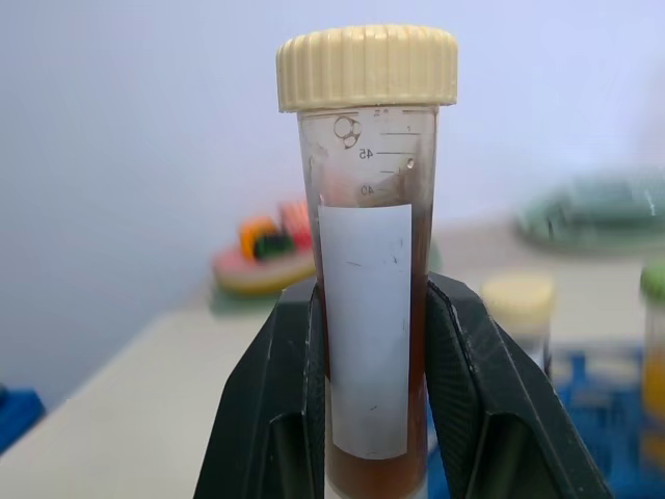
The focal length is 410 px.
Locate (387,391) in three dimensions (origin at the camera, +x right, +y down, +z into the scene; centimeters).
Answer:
(1.1, 2.9, 8.5)

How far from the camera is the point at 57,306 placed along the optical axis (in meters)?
0.821

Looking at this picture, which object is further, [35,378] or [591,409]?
[35,378]

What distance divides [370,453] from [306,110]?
0.073 metres

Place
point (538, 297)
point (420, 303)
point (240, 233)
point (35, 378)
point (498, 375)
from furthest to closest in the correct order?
point (35, 378), point (240, 233), point (538, 297), point (420, 303), point (498, 375)

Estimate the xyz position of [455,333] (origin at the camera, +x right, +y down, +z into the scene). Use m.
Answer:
(0.021, 0.014, 0.071)

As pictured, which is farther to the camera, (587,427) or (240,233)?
(240,233)

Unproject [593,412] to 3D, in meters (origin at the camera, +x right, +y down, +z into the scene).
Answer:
(0.134, 0.083, 0.211)

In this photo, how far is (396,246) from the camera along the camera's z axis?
0.076 metres

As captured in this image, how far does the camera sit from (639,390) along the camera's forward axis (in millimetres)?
218

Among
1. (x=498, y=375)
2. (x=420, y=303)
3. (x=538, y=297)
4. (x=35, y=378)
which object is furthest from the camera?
(x=35, y=378)

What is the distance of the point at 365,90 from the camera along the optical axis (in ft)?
0.219

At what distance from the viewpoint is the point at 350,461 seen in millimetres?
93

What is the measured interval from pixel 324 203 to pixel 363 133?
15 millimetres

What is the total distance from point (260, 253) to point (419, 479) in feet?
1.588

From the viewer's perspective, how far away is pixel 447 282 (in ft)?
0.283

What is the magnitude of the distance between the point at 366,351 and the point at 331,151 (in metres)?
0.040

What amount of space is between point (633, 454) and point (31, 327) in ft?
3.323

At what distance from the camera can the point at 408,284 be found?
3.13 inches

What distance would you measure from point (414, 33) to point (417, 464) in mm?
90

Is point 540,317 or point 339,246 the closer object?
point 339,246

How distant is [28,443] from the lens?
37.0 cm

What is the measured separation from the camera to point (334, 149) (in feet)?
0.241
